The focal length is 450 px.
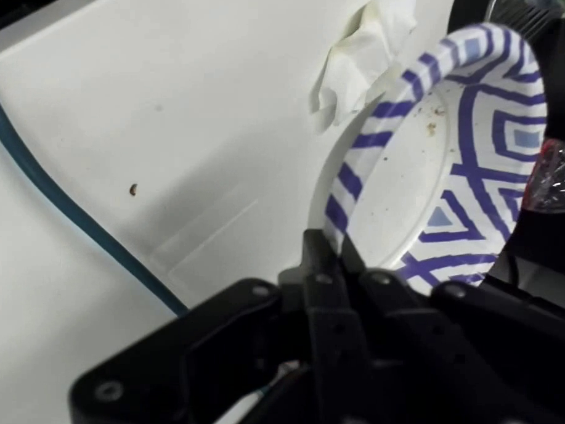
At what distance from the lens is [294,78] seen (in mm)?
348

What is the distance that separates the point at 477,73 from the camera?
19.5 cm

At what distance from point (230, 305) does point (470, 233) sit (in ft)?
0.536

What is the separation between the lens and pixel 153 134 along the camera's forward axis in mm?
276

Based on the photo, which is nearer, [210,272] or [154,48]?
[154,48]

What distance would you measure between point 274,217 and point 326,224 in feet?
0.783

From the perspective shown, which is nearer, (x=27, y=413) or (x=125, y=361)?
(x=125, y=361)

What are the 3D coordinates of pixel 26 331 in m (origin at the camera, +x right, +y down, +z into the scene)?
(-0.157, 0.074, 0.265)

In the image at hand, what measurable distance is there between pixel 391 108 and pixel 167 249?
0.710ft

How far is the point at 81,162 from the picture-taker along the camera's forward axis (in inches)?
9.83

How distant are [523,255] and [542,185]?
24.5 cm

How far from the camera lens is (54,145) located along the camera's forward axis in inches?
9.23

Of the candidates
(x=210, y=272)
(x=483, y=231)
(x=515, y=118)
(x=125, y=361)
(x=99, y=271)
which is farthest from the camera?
(x=210, y=272)

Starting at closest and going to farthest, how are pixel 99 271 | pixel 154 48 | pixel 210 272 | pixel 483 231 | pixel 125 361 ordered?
pixel 125 361 < pixel 483 231 < pixel 154 48 < pixel 99 271 < pixel 210 272

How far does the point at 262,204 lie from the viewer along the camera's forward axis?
376 mm

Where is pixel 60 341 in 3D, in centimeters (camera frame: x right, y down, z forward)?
(-14.6, 8.5, 28.5)

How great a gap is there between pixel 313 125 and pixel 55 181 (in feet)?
0.709

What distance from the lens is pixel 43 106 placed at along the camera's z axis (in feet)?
0.735

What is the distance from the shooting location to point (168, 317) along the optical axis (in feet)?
1.144

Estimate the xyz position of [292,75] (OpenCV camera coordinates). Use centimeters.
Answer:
(0.7, -10.4, 34.5)

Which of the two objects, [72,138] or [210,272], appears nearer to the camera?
[72,138]

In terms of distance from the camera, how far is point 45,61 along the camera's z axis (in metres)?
0.217

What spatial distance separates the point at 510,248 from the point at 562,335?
573 millimetres
